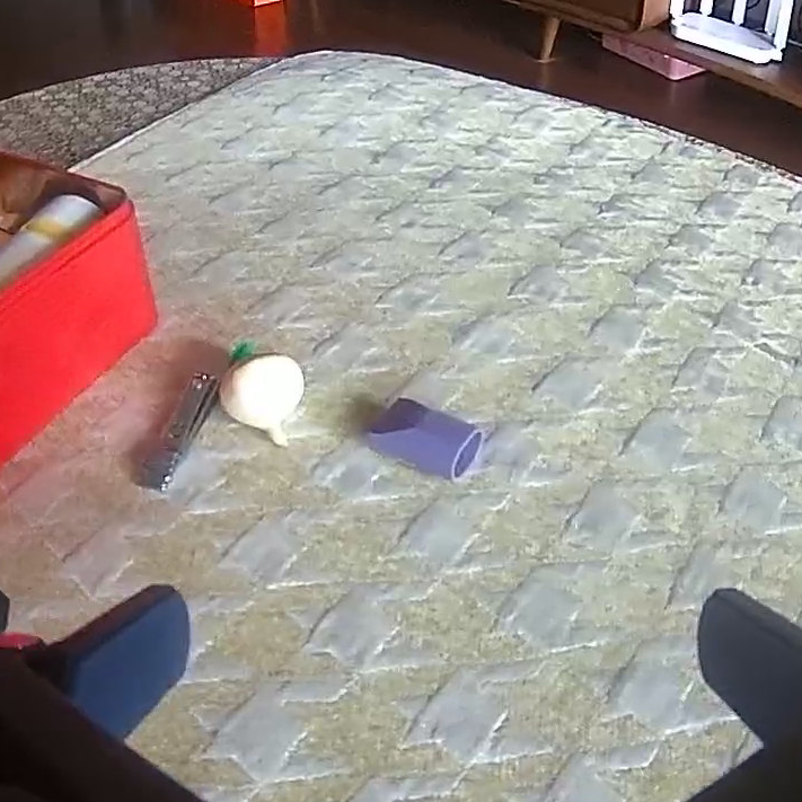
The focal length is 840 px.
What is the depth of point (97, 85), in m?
0.582
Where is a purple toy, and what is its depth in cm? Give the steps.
Location: (412, 431)
Edge pixels: (379, 417), (475, 459)
Size in pixels = √((475 - 379)² + (459 - 417)²) = 105 px
Actual size ≈ 3.9 cm
Depth = focal length · actual size / size in pixels = 840 · 3.9 / 105 = 31.2 cm
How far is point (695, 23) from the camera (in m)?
1.588
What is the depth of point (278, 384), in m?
0.304
